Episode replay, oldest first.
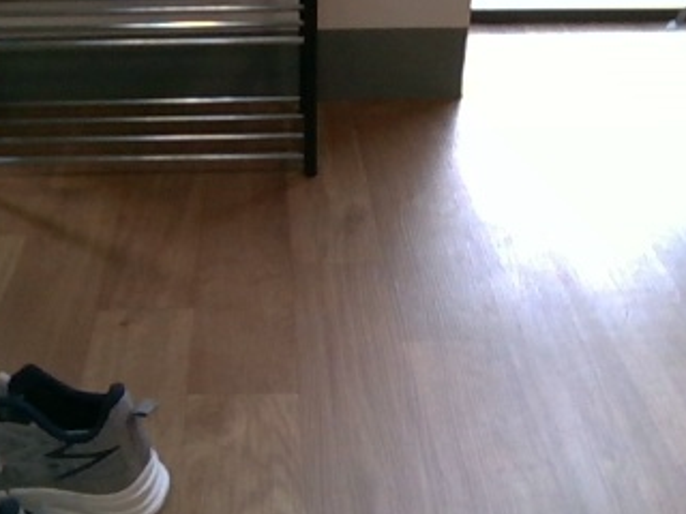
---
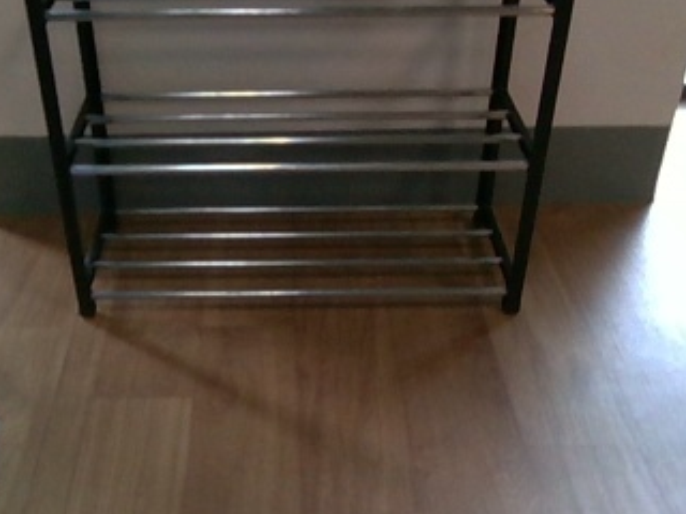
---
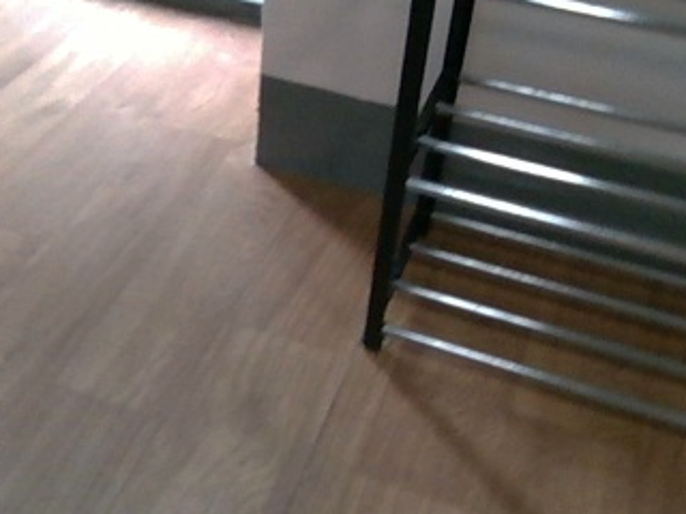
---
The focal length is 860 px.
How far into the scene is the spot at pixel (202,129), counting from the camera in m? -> 1.076
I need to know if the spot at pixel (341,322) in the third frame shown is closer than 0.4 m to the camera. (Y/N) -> N
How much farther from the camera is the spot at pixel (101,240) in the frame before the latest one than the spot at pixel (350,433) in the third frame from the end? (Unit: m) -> 0.215
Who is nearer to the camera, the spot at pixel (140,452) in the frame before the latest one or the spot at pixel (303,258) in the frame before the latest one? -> spot at pixel (140,452) in the frame before the latest one
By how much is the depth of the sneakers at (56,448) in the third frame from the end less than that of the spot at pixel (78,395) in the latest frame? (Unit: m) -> 0.097
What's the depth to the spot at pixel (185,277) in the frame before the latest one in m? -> 1.009
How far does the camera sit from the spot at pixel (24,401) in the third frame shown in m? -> 0.730
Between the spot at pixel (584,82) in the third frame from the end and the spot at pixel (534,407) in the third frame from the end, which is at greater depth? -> spot at pixel (584,82) in the third frame from the end
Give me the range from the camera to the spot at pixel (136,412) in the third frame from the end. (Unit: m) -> 0.686
